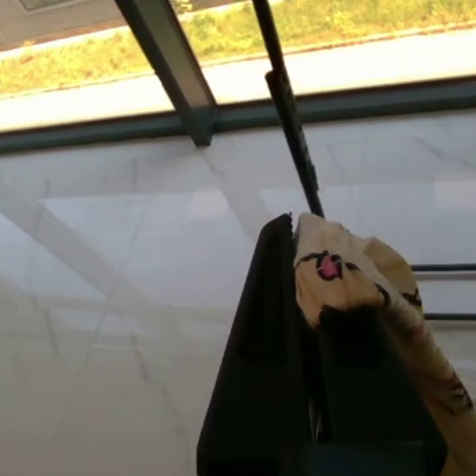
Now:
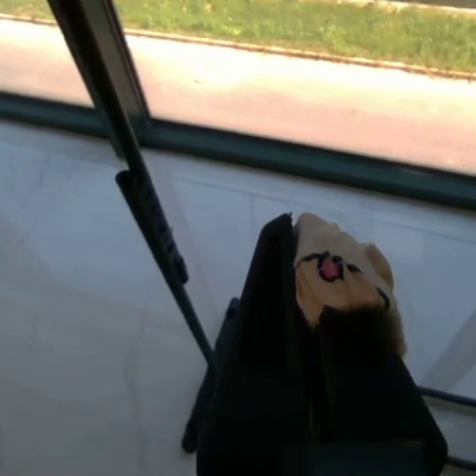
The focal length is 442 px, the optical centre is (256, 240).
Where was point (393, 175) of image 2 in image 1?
[462, 90]
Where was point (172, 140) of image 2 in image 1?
[246, 118]
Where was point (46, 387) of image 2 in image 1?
[196, 346]
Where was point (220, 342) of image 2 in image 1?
hidden
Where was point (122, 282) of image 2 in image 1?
[236, 245]
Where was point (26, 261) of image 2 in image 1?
[145, 250]
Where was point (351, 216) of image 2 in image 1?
[432, 137]
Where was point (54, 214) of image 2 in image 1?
[158, 207]
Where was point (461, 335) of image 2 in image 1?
out of view
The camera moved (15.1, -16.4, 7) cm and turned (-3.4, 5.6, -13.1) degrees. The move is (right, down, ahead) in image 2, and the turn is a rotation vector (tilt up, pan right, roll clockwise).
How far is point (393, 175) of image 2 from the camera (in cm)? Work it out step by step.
Match in image 1: (462, 90)
Lens distortion: small
Without the rotation = (462, 90) rotated by (3.4, -5.6, 13.1) degrees = (445, 113)
Disparity in y = 113 − 175 = -62 px
Pixels from centre = 113 − 240 = -127 px
Depth = (focal length × move down − pixels from centre × move ahead) ÷ disparity = (442 × (-16.4) − (-127) × 7) ÷ (-62) = (-7248.8 − (-889)) ÷ (-62) = -6359.8 ÷ (-62) = 102.6 cm
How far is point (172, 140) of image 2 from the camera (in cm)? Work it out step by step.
Match in image 1: (246, 118)
Lens distortion: small
Without the rotation = (246, 118) rotated by (3.4, -5.6, 13.1) degrees = (234, 85)
Disparity in x = 234 − 172 = 62 px
Pixels from centre = 234 − 256 = -22 px
Depth = (focal length × move right − pixels from centre × move ahead) ÷ disparity = (442 × 15.1 − (-22) × 7) ÷ 62 = (6674.2 − (-154)) ÷ 62 = 6828.2 ÷ 62 = 110.1 cm
